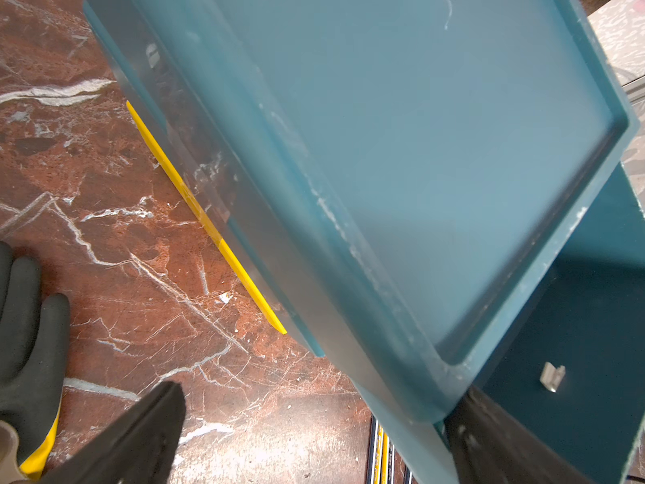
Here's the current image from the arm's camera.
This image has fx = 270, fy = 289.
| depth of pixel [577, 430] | 15 centimeters |
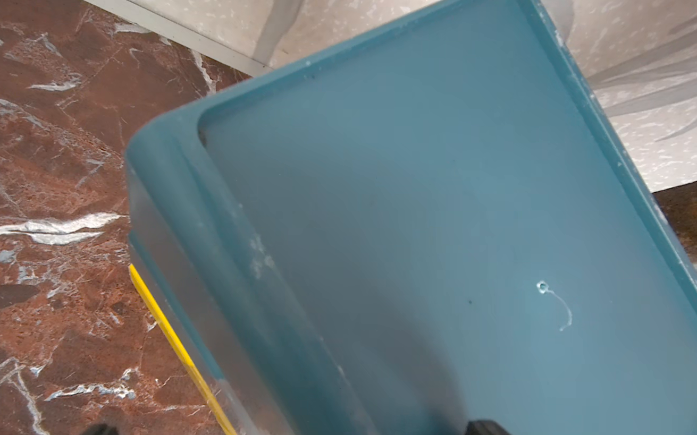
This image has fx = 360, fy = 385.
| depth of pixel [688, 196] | 28 centimeters |
